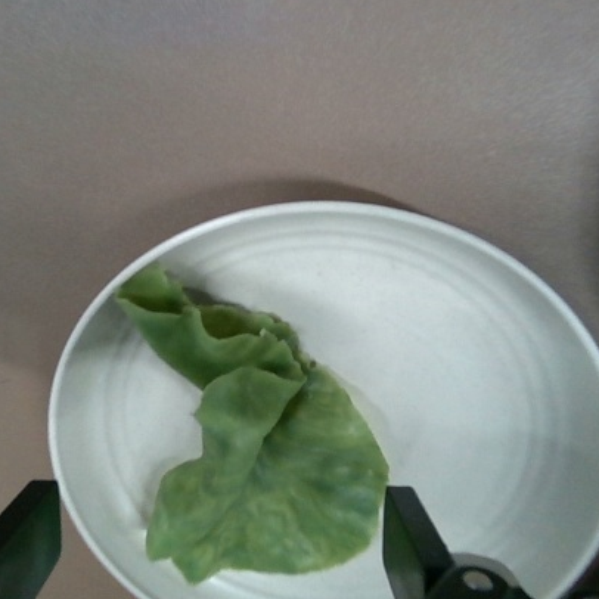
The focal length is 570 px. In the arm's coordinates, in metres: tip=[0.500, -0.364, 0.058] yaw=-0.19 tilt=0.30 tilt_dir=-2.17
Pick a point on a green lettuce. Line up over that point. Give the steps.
Green lettuce: pixel (281, 492)
Going straight down, the gripper lands at: (237, 454)
Gap right in the image ≈ 0.013 m
Gap up in the image ≈ -0.022 m
Image right, in the arm's axes = (cos(yaw), sin(yaw)) = (cos(-0.19), sin(-0.19)) = (0.982, -0.189)
Image up, in the arm's axes = (-sin(yaw), cos(yaw)) = (0.189, 0.982)
Move = gap right × image right + gap up × image up = 0.013 × (0.982, -0.189) + (-0.022) × (0.189, 0.982) = (0.009, -0.024) m
Goal = tip + move = (0.500, -0.364) + (0.009, -0.024) = (0.509, -0.388) m
Distance to move = √(0.009² + (-0.024)²) = 0.026 m
Lined up before moving (within 0.02 m)? 0.026 ≥ 0.02, so no
